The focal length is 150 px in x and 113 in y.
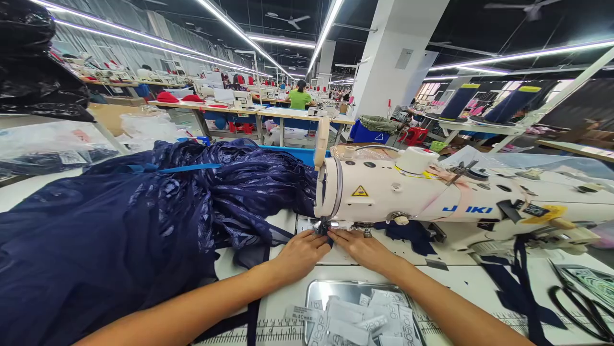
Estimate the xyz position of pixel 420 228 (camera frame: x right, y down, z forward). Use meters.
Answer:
(0.247, 0.171, 0.353)

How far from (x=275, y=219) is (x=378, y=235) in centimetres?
25.2

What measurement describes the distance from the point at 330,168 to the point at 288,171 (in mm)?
225

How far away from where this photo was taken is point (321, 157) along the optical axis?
22.6 cm

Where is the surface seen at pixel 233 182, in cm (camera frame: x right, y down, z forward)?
(-18.1, 2.7, 34.0)

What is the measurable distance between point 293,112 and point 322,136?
6.029ft

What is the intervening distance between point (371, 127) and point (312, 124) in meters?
0.899

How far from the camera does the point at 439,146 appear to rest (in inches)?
151.22

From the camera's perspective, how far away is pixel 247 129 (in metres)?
3.101

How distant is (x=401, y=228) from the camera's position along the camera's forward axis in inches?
13.85

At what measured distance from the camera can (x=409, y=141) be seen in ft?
12.681

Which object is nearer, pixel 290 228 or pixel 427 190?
pixel 427 190

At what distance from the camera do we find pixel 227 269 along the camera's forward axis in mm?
269

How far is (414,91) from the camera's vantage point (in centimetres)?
227.3

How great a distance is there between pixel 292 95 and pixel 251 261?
10.022 feet

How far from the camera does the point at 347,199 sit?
0.186m

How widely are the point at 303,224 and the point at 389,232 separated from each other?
0.205 metres

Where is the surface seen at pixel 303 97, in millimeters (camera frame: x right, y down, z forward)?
(-185, -1695, 2559)

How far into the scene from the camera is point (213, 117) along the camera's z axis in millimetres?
1799
